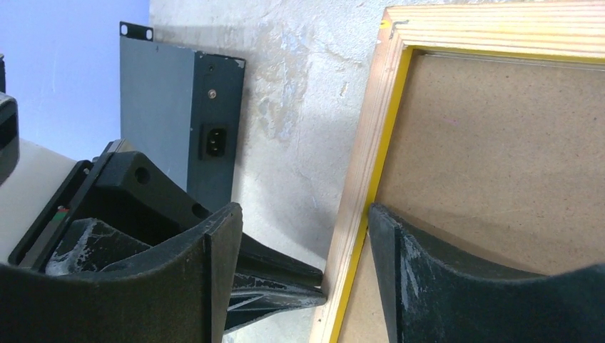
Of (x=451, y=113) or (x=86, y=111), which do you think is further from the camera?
(x=86, y=111)

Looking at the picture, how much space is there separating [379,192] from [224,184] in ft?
0.567

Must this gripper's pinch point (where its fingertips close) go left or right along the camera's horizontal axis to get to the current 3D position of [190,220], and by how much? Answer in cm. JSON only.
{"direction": "left", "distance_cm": 5.5}

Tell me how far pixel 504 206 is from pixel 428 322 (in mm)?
63

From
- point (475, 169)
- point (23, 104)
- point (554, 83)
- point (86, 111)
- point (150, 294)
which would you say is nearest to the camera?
point (150, 294)

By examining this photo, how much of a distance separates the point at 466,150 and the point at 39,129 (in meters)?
0.597

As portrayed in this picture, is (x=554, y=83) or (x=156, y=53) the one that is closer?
(x=554, y=83)

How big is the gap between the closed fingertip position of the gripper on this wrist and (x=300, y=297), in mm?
51

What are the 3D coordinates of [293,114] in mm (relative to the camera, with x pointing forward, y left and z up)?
(215, 10, 43)

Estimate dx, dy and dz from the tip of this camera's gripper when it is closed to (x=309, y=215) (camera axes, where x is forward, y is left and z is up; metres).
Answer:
(0.060, -0.003, -0.011)

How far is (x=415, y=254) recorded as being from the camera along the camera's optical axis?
0.282 ft

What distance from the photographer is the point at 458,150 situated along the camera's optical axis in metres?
0.123

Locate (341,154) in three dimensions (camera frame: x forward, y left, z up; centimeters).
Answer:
(18.3, -1.9, 1.3)

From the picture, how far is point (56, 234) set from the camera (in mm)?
110

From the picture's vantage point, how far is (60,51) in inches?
18.03

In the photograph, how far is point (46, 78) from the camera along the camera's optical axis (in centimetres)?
45.9

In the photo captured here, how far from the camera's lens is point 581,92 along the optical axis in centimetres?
9.5

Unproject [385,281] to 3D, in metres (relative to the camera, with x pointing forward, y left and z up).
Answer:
(0.118, -0.030, -0.040)

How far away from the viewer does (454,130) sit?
4.85 inches

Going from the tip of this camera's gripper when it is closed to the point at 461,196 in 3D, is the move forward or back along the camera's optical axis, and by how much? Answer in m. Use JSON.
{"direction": "back", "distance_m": 0.024}

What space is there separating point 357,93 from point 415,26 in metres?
0.053

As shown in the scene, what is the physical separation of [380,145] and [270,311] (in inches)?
4.26

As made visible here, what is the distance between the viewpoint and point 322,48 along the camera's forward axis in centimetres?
18.8

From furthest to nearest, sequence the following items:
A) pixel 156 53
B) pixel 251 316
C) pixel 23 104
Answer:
pixel 23 104 → pixel 156 53 → pixel 251 316

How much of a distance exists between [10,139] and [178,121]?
16.3 centimetres

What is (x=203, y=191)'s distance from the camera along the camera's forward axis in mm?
273
